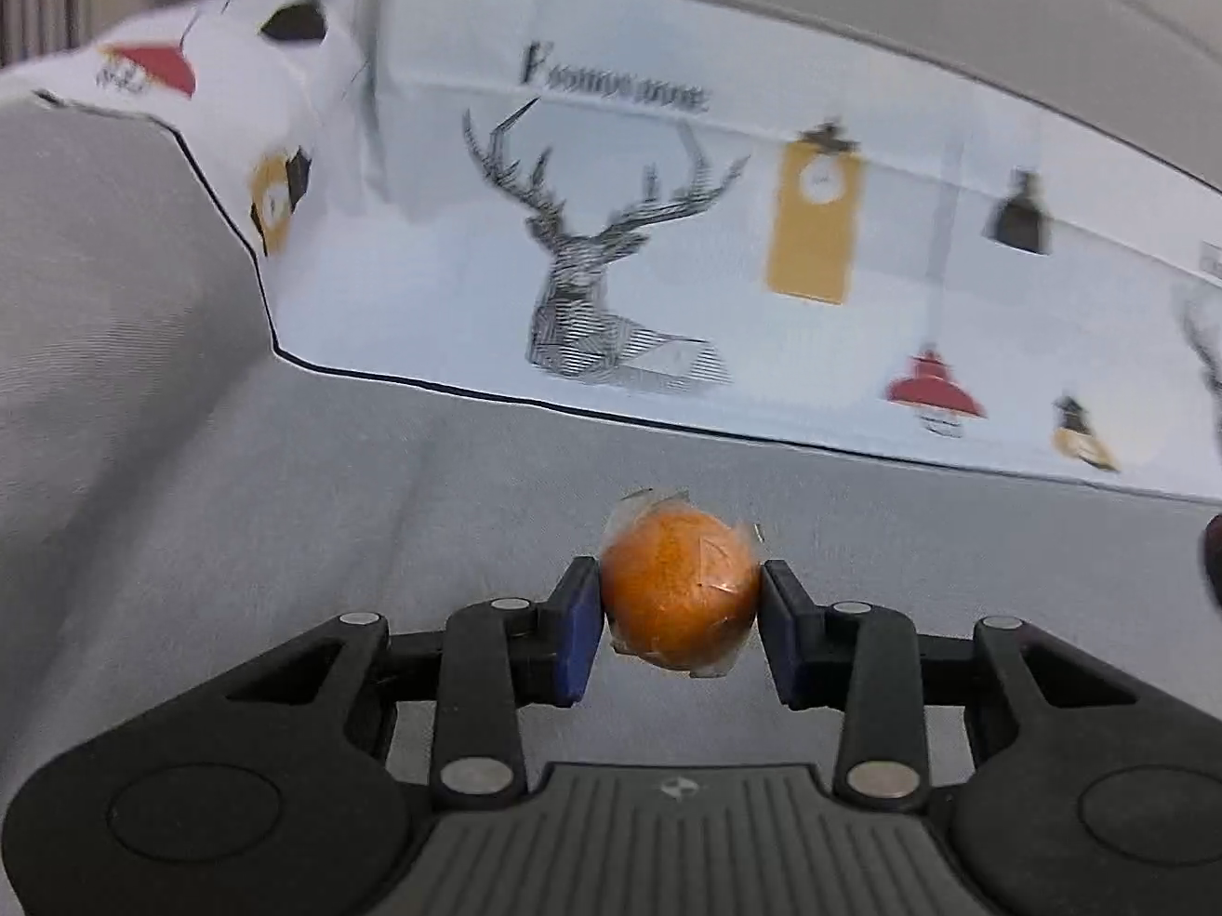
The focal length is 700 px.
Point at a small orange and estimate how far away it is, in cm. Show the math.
Position in the image: (682, 577)
Opposite edges: (617, 536), (742, 636)
Size in pixels = √((742 - 617)² + (636 - 536)²) = 160 px
Actual size ≈ 3.4 cm
Depth = focal length × actual size / size in pixels = 700 × 3.4 / 160 = 14.9 cm
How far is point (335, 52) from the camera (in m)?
0.381
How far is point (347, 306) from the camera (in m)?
0.388
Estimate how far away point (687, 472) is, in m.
0.376
